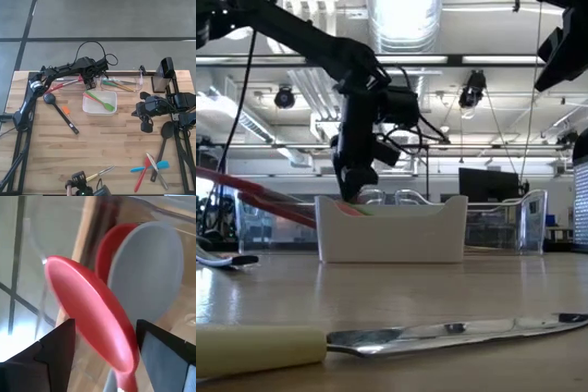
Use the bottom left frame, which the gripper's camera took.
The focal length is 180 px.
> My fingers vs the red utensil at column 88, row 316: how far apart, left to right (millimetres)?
left: 11 mm
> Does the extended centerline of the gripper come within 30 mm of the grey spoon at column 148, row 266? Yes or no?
no
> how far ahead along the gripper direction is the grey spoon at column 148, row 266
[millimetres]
around 50 mm
